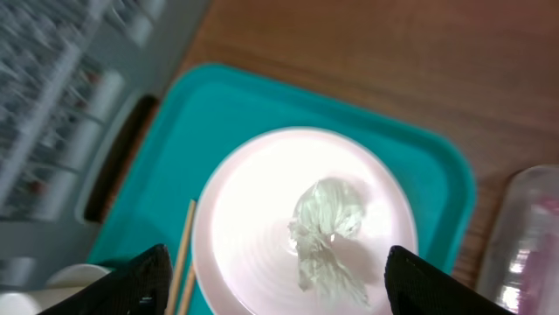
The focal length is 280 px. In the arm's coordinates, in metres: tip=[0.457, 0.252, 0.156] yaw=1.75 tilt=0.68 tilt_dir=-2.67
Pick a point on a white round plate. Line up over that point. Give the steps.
White round plate: pixel (243, 246)
Where the gripper would land: (319, 235)
Offset right in the picture ≈ -0.069 m
Offset up in the picture ≈ -0.011 m
Picture right, in the arm's axes = (cos(yaw), sin(yaw)) = (cos(1.75), sin(1.75)) = (-0.178, 0.984)
Picture up, in the arm's axes = (-sin(yaw), cos(yaw)) = (-0.984, -0.178)
Move = offset right × picture right + offset up × picture up = -0.069 × (-0.178, 0.984) + (-0.011) × (-0.984, -0.178) = (0.023, -0.066) m
New position = tip + move = (0.457, 0.252) + (0.023, -0.066) = (0.480, 0.186) m
Length of the move = √(0.023² + (-0.066)²) = 0.070 m
Already lined up (within 0.02 m)? 0.070 ≥ 0.02, so no
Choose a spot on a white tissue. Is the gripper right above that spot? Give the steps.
White tissue: pixel (328, 208)
Where the gripper would land: (319, 235)
Offset right in the picture ≈ 0.008 m
Offset up in the picture ≈ 0.023 m
Picture right, in the arm's axes = (cos(yaw), sin(yaw)) = (cos(1.75), sin(1.75)) = (-0.178, 0.984)
Picture up, in the arm's axes = (-sin(yaw), cos(yaw)) = (-0.984, -0.178)
Move = offset right × picture right + offset up × picture up = 0.008 × (-0.178, 0.984) + 0.023 × (-0.984, -0.178) = (-0.024, 0.004) m
New position = tip + move = (0.457, 0.252) + (-0.024, 0.004) = (0.433, 0.256) m
Length of the move = √((-0.024)² + 0.004²) = 0.024 m
Lined up (within 0.02 m)? 0.024 ≥ 0.02, so no
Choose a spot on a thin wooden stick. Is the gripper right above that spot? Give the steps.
Thin wooden stick: pixel (183, 248)
Where the gripper would land: (319, 235)
Offset right in the picture ≈ -0.132 m
Offset up in the picture ≈ -0.016 m
Picture right, in the arm's axes = (cos(yaw), sin(yaw)) = (cos(1.75), sin(1.75)) = (-0.178, 0.984)
Picture up, in the arm's axes = (-sin(yaw), cos(yaw)) = (-0.984, -0.178)
Move = offset right × picture right + offset up × picture up = -0.132 × (-0.178, 0.984) + (-0.016) × (-0.984, -0.178) = (0.039, -0.127) m
New position = tip + move = (0.457, 0.252) + (0.039, -0.127) = (0.496, 0.125) m
Length of the move = √(0.039² + (-0.127)²) = 0.133 m
Lined up (within 0.02 m)? 0.133 ≥ 0.02, so no
